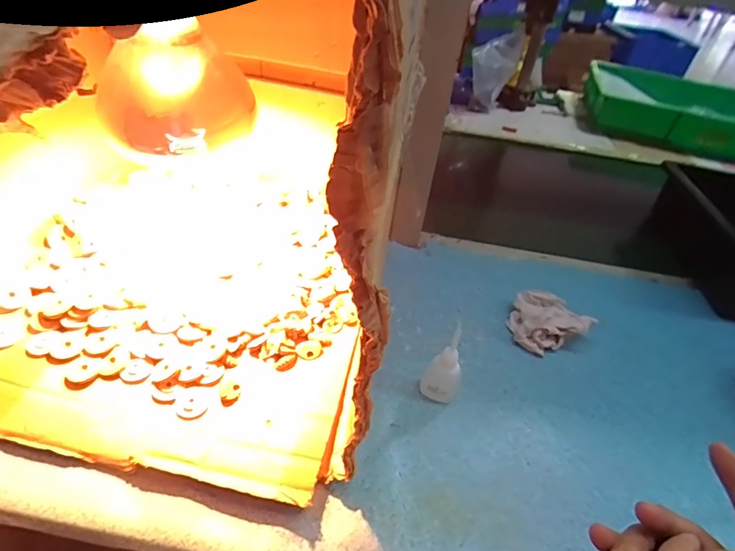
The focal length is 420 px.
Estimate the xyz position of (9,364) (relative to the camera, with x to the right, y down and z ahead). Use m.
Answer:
(-0.316, 0.079, 0.371)

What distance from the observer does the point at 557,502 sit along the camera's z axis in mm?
352

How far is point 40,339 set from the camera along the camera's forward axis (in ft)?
1.272

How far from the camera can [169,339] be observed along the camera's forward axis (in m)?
0.398

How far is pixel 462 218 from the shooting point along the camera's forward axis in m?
1.089

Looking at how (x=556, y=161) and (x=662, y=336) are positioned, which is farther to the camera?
(x=556, y=161)

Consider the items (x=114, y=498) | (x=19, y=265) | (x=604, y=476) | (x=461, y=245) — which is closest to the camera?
(x=114, y=498)

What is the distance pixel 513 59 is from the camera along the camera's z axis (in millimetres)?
932

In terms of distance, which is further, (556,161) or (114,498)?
(556,161)

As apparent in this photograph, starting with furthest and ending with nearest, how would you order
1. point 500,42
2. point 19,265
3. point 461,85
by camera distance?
point 461,85, point 500,42, point 19,265

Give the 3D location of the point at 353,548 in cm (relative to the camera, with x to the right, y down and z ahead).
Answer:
(-1.1, 20.2, 31.0)

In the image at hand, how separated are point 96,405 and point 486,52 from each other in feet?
2.991

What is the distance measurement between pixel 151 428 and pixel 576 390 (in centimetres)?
40.4

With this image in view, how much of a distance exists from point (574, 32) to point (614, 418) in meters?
2.437

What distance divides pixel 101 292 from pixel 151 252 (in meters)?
0.080

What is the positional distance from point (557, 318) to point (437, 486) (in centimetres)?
22.0

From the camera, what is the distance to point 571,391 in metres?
0.431

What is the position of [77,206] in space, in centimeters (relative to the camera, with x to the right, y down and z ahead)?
(-33.8, -8.1, 49.0)

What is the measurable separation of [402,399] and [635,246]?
28.39 inches

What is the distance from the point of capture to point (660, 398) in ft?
1.429

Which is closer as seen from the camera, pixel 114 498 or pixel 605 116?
pixel 114 498

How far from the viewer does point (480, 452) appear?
376 mm

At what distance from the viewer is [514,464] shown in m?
0.371
